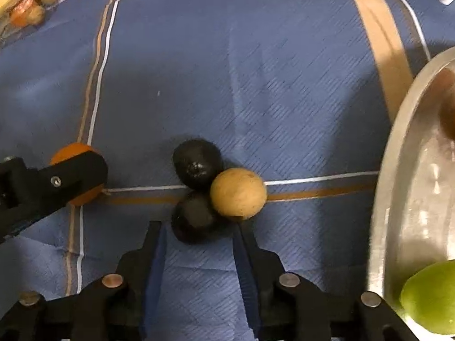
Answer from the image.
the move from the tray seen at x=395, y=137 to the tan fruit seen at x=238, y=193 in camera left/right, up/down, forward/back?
left by 0.068 meters, down by 0.025 meters and forward by 0.026 meters
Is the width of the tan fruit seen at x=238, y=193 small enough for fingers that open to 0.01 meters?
no
